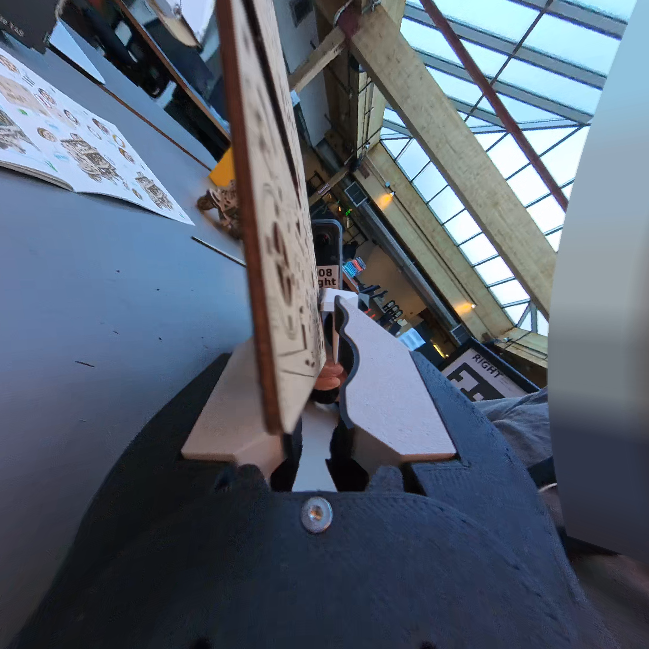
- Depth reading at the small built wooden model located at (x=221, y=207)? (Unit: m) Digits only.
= 0.391
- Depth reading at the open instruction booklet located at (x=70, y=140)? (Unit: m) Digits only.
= 0.210
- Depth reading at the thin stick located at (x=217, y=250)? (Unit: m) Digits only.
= 0.339
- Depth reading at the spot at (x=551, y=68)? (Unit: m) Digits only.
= 3.951
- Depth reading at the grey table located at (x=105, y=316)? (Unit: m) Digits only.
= 0.144
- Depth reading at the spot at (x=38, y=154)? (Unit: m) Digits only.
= 0.170
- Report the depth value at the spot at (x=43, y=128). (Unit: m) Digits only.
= 0.194
